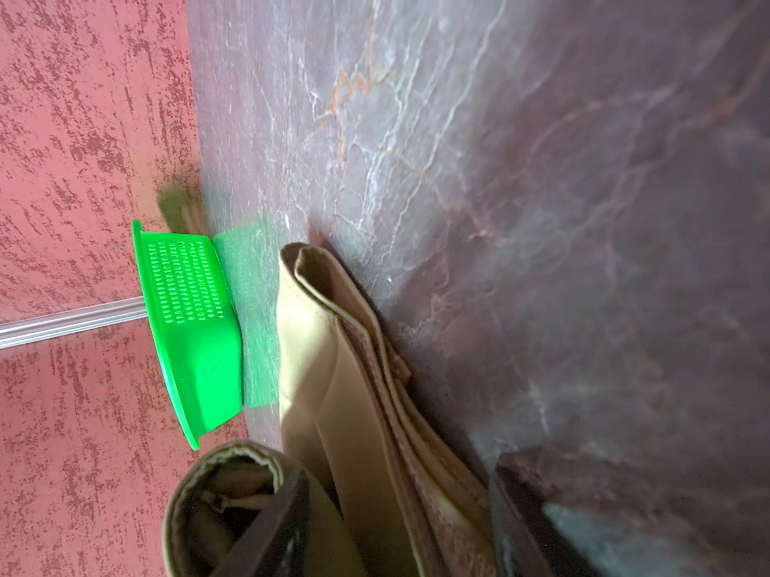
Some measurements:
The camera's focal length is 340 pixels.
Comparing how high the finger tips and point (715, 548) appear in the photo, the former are higher.
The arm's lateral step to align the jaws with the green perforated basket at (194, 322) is 26.1 cm to the left.
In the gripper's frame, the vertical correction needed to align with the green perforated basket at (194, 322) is 14.7 cm down.
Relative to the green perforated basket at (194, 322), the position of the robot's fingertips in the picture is lower.
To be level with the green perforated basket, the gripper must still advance 32.8 cm.
